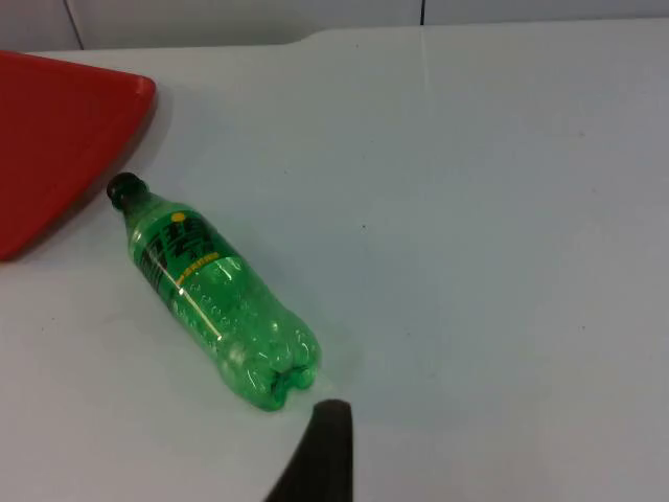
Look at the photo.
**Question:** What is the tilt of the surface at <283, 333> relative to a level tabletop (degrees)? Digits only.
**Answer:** 17

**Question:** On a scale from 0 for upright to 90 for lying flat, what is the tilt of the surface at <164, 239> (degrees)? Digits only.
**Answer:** 74

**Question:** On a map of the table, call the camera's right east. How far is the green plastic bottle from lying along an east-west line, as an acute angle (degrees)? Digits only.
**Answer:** 48

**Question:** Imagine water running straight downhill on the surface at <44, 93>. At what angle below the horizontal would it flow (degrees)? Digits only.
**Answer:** 2

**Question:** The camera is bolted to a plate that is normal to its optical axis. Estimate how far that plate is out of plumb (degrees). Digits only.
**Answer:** 49

